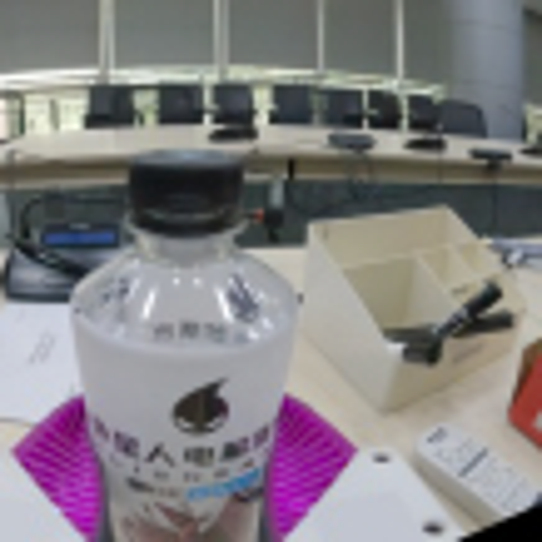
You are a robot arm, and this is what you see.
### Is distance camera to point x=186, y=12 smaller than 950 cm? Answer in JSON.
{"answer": true}

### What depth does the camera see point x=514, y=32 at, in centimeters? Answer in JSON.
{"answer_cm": 343}

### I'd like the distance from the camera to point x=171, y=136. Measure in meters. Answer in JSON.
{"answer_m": 1.99}

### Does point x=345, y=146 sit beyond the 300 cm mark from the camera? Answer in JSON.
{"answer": false}

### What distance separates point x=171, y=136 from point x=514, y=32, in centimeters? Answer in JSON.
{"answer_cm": 384}

